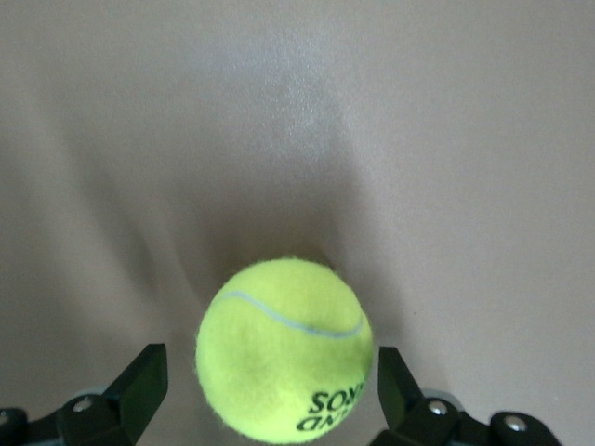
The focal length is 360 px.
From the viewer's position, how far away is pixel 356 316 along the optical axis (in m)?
0.12

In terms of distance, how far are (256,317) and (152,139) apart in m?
0.09

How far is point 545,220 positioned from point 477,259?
37 millimetres

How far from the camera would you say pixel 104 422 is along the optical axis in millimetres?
99

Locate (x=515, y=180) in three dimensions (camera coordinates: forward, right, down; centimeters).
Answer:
(16.5, 10.0, -2.0)

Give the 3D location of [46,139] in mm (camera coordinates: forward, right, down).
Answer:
(154, -109, -37)

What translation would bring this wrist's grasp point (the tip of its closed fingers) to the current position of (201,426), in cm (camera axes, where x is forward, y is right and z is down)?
(1.2, -3.8, 4.0)

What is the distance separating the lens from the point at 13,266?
6.34 inches

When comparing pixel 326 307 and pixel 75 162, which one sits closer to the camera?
pixel 326 307

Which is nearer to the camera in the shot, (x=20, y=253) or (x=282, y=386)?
(x=282, y=386)

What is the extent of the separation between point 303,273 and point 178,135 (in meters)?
0.09

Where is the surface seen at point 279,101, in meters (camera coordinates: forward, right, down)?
(0.156, -0.009, -0.053)

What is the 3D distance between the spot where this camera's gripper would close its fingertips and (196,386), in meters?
0.04

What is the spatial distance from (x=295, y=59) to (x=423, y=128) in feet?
0.21

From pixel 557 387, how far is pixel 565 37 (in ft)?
0.55

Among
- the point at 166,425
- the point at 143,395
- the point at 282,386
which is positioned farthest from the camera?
the point at 166,425

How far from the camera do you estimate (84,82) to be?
0.496ft

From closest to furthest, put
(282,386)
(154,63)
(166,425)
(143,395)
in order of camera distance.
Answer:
(282,386), (143,395), (154,63), (166,425)

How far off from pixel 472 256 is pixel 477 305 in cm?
2.4

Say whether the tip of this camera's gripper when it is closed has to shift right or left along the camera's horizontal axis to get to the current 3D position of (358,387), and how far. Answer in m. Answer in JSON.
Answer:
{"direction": "right", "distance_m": 0.030}

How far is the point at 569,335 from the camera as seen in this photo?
0.581ft

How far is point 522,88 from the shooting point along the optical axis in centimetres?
15.9

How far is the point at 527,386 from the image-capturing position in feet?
0.59

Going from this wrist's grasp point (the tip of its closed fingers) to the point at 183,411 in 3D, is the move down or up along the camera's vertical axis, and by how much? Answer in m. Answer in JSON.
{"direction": "down", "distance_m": 0.031}

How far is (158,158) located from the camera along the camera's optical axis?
157 mm

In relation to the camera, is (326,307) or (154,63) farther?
(154,63)

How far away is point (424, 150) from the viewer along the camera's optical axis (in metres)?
0.16
